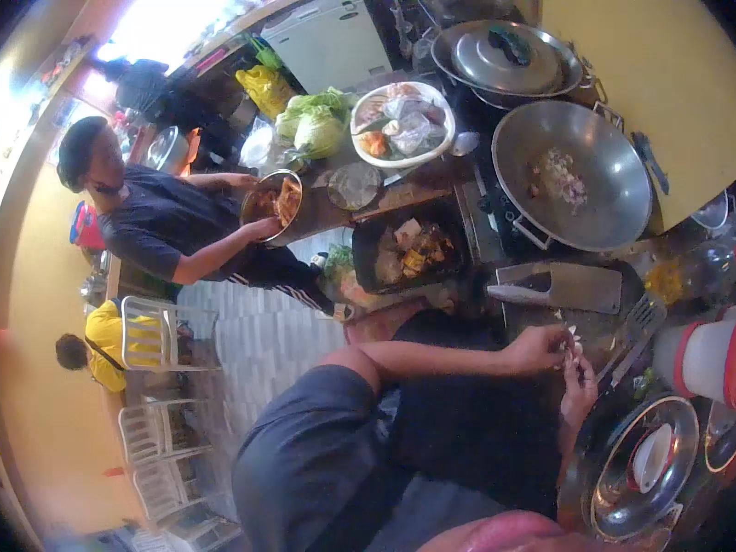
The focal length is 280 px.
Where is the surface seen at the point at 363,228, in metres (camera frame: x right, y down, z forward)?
(-0.020, -0.201, 1.193)

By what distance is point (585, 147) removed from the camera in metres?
0.493

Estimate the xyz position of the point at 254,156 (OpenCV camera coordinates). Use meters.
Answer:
(-0.401, -0.426, 0.884)

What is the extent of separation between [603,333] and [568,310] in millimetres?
100

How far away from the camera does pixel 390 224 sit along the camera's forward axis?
116.9cm

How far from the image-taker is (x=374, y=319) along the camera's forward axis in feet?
5.017

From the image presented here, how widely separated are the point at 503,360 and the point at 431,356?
4.21 inches

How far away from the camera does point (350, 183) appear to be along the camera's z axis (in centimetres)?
87.4

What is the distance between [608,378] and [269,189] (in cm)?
110.3

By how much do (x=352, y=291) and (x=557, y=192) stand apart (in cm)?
107.4

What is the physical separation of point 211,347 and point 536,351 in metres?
2.086

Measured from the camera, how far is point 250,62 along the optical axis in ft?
5.397

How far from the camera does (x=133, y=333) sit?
1113mm

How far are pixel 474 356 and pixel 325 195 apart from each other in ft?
2.293

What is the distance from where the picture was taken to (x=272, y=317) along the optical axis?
66.44 inches

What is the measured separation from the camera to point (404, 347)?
0.404 m

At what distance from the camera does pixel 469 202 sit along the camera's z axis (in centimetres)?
74.0

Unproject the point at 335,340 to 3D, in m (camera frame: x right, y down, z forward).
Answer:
(-0.179, 0.357, 1.530)
